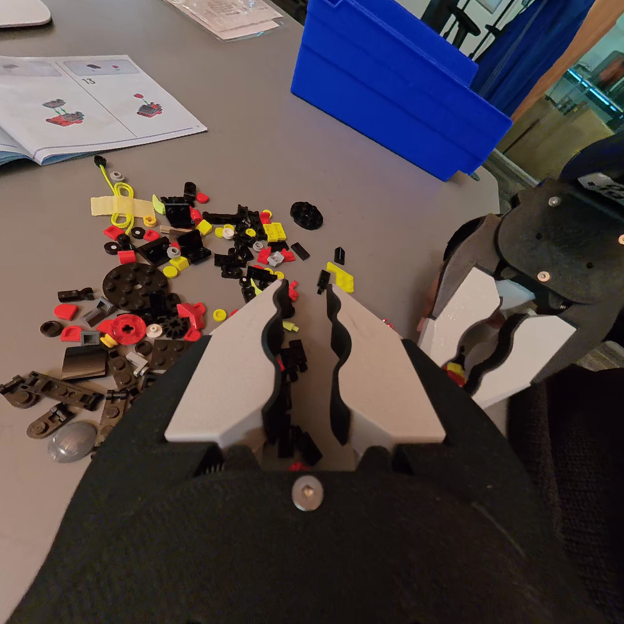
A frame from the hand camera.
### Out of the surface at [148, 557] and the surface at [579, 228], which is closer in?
It looks like the surface at [148, 557] is nearer.

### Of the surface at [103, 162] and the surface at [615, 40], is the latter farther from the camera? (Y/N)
Y

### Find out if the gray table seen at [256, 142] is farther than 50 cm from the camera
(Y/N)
N

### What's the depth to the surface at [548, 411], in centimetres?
23.0 cm from the camera.

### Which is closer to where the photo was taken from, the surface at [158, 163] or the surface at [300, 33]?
The surface at [158, 163] is closest.

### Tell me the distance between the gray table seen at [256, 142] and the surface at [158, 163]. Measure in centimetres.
10.6 cm

